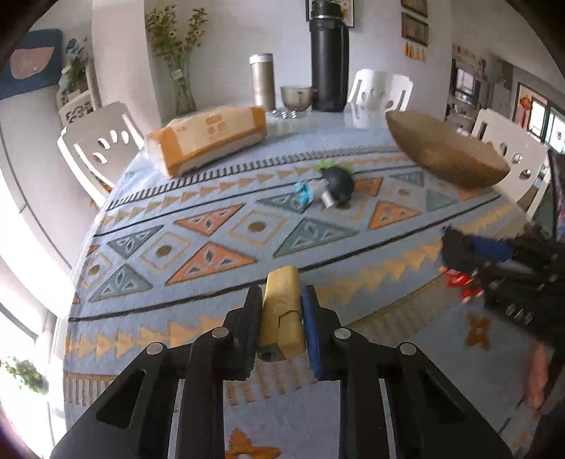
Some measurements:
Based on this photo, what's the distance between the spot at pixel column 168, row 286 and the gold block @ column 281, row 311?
about 4.6 in
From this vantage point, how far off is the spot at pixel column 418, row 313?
about 5.4 in
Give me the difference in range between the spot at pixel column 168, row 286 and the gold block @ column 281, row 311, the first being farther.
about 2.6 in
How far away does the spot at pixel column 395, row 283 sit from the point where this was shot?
about 6.3 in
